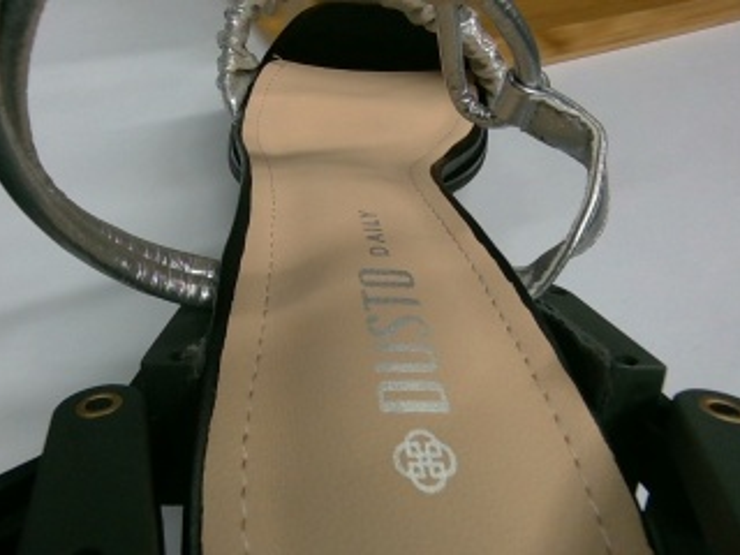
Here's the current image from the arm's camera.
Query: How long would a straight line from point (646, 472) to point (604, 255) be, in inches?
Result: 6 in.
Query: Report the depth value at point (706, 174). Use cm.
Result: 26 cm.
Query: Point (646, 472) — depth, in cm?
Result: 8 cm.
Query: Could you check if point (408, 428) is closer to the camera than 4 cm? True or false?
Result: False.
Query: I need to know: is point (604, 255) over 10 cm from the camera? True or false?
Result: True.
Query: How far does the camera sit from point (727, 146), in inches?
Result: 11 in.
